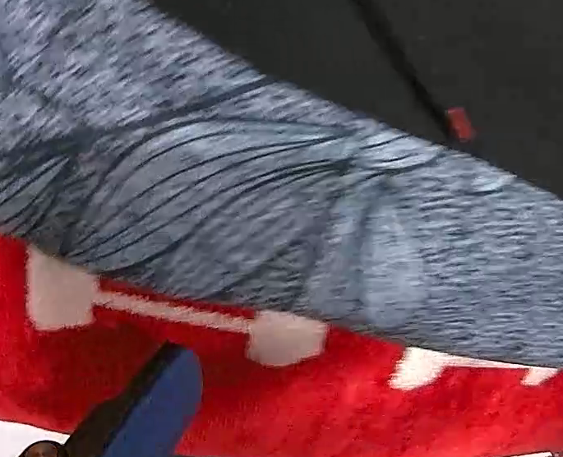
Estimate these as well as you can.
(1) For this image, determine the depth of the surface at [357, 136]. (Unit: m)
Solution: Somewhere near 0.105m.
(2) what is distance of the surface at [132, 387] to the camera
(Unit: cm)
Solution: It's about 9.7cm away.
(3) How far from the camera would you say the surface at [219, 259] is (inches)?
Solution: It's about 4.0in away.
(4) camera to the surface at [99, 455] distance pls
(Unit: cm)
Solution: Somewhere near 7.7cm.
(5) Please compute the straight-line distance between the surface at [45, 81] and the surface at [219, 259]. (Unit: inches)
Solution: Around 1.9in, point to point.
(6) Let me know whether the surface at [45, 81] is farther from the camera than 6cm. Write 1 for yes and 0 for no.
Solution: 1
